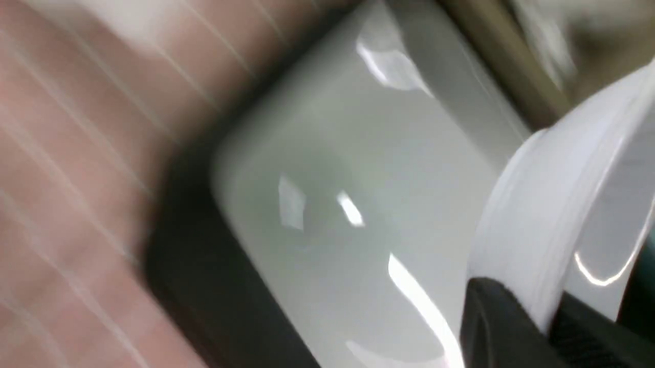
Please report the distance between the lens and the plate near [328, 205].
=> Roughly 354 millimetres from the viewpoint.
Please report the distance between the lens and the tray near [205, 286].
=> Roughly 335 millimetres from the viewpoint.
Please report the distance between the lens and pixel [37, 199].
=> Roughly 322 millimetres from the viewpoint.
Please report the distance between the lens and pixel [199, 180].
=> Roughly 339 millimetres from the viewpoint.
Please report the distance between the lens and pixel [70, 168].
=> Roughly 325 millimetres from the viewpoint.
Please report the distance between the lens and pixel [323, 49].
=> Roughly 358 millimetres from the viewpoint.
